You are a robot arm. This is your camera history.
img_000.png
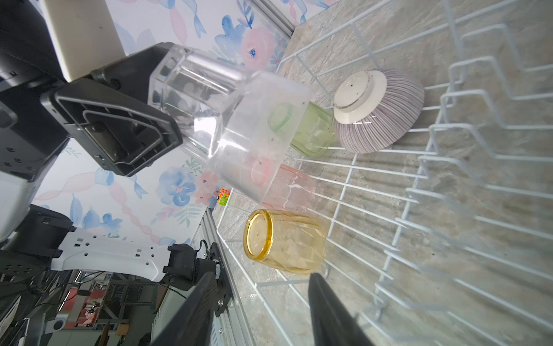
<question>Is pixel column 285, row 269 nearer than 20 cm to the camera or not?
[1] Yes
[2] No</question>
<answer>2</answer>
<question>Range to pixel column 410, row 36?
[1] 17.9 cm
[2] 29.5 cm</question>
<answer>2</answer>
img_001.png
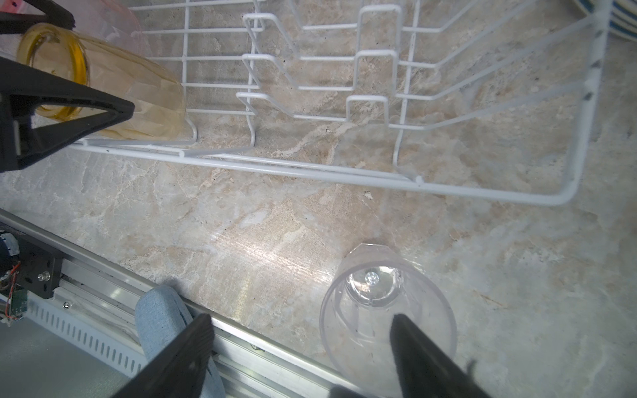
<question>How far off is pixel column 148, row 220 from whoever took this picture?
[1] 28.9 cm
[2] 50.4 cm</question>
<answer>1</answer>
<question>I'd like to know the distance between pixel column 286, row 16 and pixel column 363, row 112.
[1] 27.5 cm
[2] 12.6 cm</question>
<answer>2</answer>
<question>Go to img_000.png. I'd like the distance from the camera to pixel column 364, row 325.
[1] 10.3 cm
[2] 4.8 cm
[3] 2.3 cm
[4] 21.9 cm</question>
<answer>4</answer>
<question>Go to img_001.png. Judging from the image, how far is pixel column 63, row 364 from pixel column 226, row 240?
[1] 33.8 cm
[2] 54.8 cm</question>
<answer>1</answer>
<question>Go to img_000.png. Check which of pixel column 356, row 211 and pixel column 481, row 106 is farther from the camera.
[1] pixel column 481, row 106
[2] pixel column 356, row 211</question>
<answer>2</answer>
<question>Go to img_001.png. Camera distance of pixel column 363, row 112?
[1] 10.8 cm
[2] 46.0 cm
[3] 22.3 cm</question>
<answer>3</answer>
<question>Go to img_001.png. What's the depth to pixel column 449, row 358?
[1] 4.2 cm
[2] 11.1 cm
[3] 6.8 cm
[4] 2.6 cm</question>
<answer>3</answer>
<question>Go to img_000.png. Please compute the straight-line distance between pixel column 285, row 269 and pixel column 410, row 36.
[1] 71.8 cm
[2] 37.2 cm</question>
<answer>2</answer>
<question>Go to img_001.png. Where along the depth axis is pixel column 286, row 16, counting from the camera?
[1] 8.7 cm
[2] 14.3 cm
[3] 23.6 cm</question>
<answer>3</answer>
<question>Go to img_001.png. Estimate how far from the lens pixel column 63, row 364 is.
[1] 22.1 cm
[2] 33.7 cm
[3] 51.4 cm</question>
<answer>2</answer>
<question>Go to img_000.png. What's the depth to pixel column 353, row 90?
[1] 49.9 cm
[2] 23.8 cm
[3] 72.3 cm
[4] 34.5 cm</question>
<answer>2</answer>
